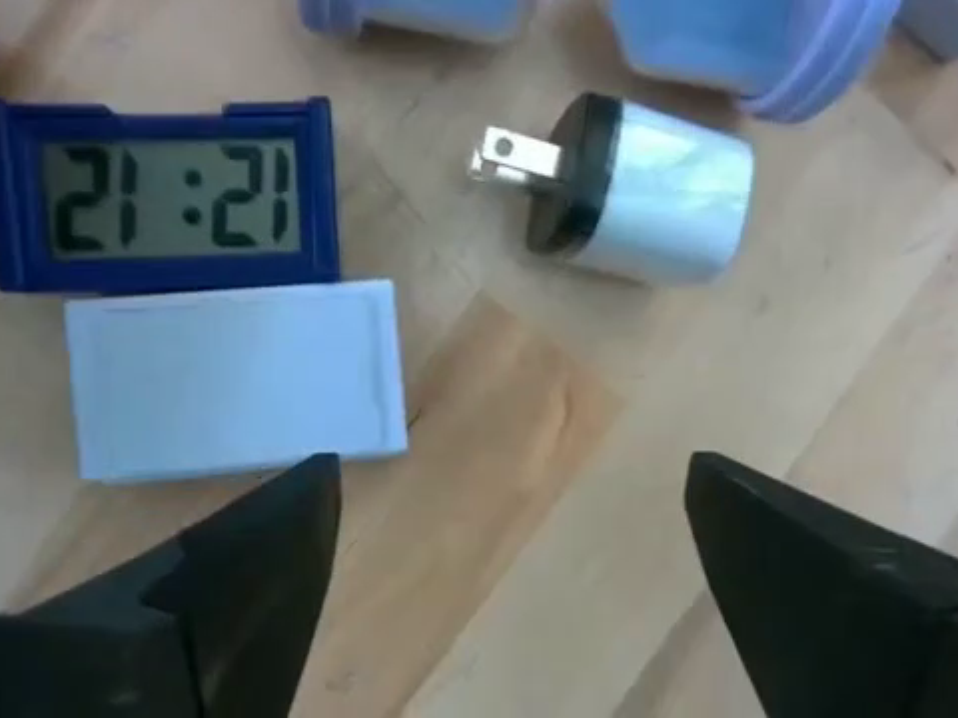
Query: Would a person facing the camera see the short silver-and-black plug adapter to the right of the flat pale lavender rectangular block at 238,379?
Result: No.
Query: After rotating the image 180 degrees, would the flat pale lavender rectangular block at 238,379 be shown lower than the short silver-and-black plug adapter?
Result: No.
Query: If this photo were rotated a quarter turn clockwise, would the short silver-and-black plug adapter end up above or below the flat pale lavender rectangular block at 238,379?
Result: Below.
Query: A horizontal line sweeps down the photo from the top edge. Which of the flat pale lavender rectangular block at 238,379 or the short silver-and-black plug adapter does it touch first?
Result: The short silver-and-black plug adapter.
